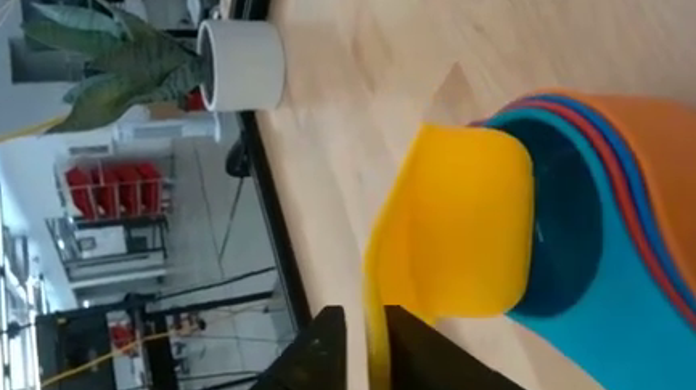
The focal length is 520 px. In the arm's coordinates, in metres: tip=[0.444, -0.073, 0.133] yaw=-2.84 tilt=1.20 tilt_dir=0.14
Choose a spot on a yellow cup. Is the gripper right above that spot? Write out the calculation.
Yellow cup: pixel (458, 243)
Going straight down, the gripper lands at: (643, 287)
Gap right in the image ≈ -0.032 m
Gap up in the image ≈ 0.009 m
Image right, in the arm's axes = (cos(yaw), sin(yaw)) = (cos(-2.84), sin(-2.84)) = (-0.955, -0.297)
Image up, in the arm's axes = (-sin(yaw), cos(yaw)) = (0.297, -0.955)
Move = gap right × image right + gap up × image up = -0.032 × (-0.955, -0.297) + 0.009 × (0.297, -0.955) = (0.033, 0.001) m
New position = tip + move = (0.444, -0.073) + (0.033, 0.001) = (0.477, -0.072) m
Distance to move = √(0.033² + 0.001²) = 0.033 m
Lined up (within 0.02 m)? 0.033 ≥ 0.02, so no
